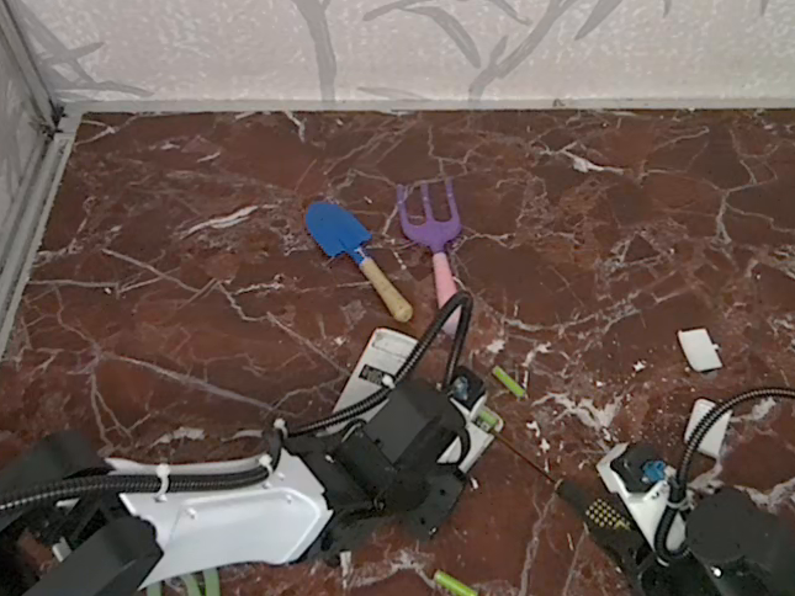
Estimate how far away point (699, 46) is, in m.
1.23
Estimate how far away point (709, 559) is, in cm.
62.7
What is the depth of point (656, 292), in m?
1.06
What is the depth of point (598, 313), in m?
1.04
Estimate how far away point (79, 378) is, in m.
0.99
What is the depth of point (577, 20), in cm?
119.3
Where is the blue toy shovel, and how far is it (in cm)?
(334, 229), 114.0 cm
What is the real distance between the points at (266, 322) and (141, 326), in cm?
14.3
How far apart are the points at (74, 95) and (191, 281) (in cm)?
38.7
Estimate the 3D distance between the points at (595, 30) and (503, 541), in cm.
65.8
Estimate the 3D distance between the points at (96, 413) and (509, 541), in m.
0.45
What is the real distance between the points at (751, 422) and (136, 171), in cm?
80.6
